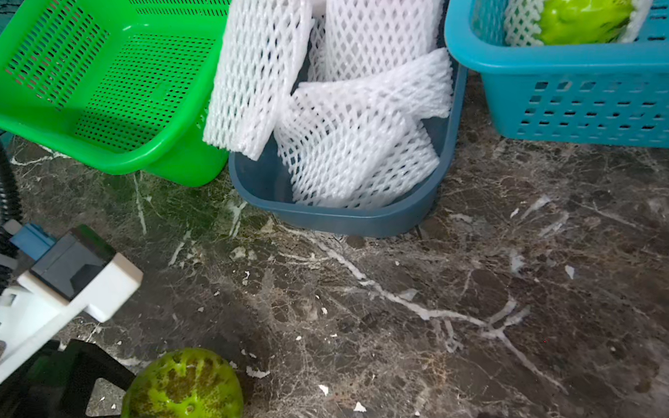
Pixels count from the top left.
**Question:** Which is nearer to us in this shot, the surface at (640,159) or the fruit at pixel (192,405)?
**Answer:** The fruit at pixel (192,405).

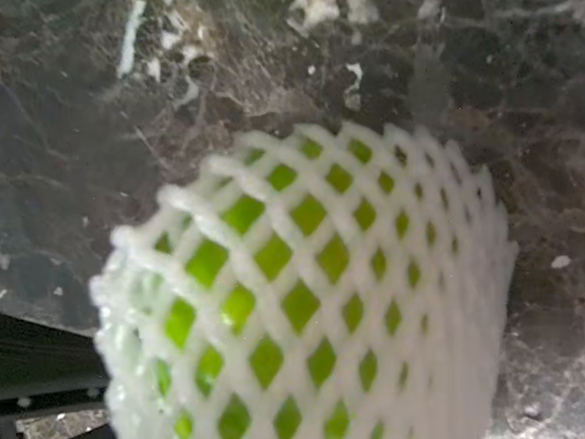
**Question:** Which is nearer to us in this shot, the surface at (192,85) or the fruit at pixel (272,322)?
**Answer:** The fruit at pixel (272,322).

